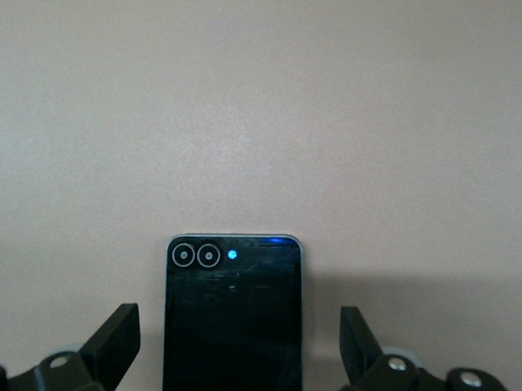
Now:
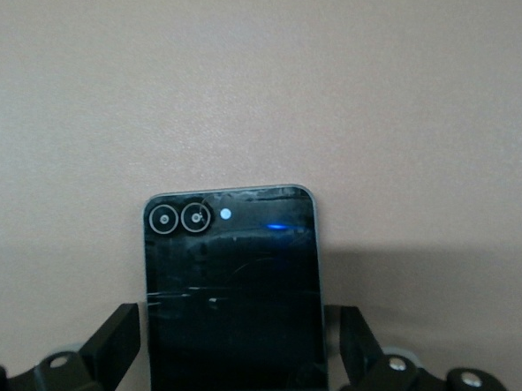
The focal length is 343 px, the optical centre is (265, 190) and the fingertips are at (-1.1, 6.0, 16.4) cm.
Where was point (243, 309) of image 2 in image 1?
[240, 330]
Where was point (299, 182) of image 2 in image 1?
[292, 231]
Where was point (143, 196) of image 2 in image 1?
[166, 232]
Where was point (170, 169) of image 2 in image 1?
[190, 212]
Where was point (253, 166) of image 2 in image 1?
[256, 215]
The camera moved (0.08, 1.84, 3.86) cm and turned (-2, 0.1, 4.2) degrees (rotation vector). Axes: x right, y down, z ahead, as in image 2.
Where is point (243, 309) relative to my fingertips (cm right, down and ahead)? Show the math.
Same point in image 1: (240, 330)
Lens distortion: small
Corrected for the turn = (240, 330) rotated by (2, -0.1, -4.2) degrees = (249, 318)
Parallax in y = 318 − 309 = 9 px, too small to triangulate
Depth ≈ 13.5 cm
Right of the camera = (x − centre x) × depth / focal length = (243 − 265) × 13.5 / 343 = -0.9 cm
Down from the camera = (y − centre y) × depth / focal length = (309 − 190) × 13.5 / 343 = 4.7 cm
From the fingertips = (right, down, depth) − fingertips = (-0.9, 4.7, 13.5) − (-1.1, 6.0, 16.4) = (0.2, -1.3, -2.9) cm
Between the fingers? maybe
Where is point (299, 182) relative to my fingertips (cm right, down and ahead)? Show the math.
Same point in image 1: (292, 231)
Lens distortion: small
Corrected for the turn = (292, 231) rotated by (2, -0.1, -4.2) degrees = (294, 217)
Parallax in y = 217 − 182 = 35 px
Pixels from centre = 217 − 190 = 27 px
Depth = (focal length × move down − pixels from centre × move ahead) / parallax = (343 × 1.84 − 27 × 3.86) / 35 = (631.12 − 104.22) / 35 = 526.9 / 35 = 15.1 cm
Right of the camera = (x − centre x) × depth / focal length = (299 − 265) × 15.1 / 343 = 1.5 cm
Down from the camera = (y − centre y) × depth / focal length = (182 − 190) × 15.1 / 343 = -0.4 cm
From the fingertips = (right, down, depth) − fingertips = (1.5, -0.4, 15.1) − (-1.1, 6.0, 16.4) = (2.6, -6.4, -1.3) cm
Between the fingers? no
